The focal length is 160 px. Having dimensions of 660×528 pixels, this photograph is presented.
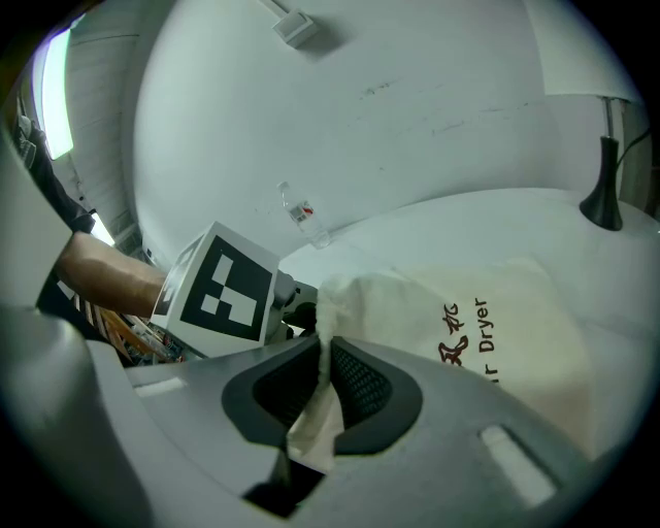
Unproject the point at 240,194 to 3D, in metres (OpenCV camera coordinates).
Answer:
(-0.365, -0.278, 0.573)

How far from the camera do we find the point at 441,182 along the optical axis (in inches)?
12.86

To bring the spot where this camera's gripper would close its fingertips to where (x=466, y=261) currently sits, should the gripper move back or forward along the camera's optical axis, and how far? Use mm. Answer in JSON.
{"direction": "forward", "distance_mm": 82}

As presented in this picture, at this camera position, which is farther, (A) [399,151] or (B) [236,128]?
(B) [236,128]

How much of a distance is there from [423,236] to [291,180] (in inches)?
16.70

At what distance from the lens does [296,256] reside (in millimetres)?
559

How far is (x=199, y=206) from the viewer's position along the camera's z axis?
72.3cm

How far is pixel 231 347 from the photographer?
75 millimetres

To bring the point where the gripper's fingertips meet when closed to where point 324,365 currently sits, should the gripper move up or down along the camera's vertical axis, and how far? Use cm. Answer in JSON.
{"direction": "down", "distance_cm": 2.3}

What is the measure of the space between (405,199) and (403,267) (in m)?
0.247

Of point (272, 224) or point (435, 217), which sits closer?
point (435, 217)

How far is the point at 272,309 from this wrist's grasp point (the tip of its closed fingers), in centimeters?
4.4

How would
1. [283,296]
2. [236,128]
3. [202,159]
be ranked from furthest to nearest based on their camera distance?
1. [202,159]
2. [236,128]
3. [283,296]

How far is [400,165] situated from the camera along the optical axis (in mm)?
342

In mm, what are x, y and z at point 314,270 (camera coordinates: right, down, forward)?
(-38, 26, 411)

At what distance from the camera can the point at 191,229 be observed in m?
0.924

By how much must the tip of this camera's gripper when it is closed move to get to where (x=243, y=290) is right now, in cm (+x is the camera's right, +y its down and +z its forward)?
(-4.8, -3.4, -1.3)

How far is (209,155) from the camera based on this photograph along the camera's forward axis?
48.2 centimetres

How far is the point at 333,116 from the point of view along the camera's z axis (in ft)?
1.018

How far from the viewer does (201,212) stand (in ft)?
2.471

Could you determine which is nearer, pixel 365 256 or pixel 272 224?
pixel 365 256

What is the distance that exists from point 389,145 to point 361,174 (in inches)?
4.16

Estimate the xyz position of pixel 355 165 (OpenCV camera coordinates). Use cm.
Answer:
(7.4, -26.0, 38.3)

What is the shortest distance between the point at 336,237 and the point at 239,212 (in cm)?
48.6

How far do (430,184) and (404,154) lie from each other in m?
0.103

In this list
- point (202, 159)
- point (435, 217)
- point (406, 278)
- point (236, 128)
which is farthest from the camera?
point (202, 159)

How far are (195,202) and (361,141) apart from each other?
36.85 inches
